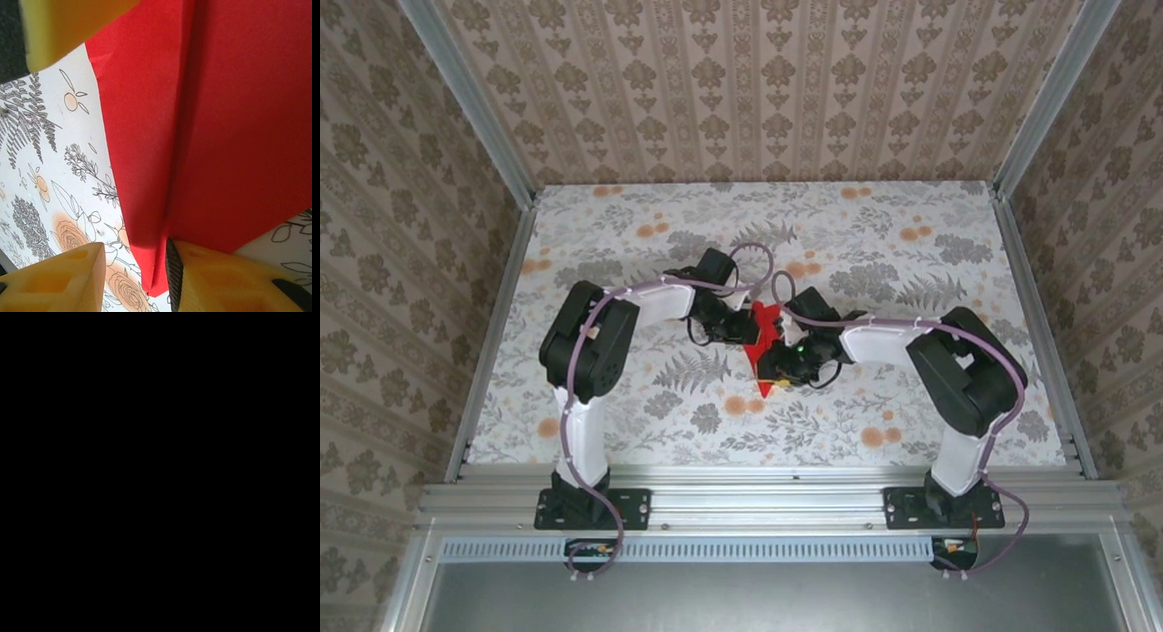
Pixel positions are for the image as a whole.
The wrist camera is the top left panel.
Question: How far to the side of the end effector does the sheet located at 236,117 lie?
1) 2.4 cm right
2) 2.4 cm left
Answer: 1

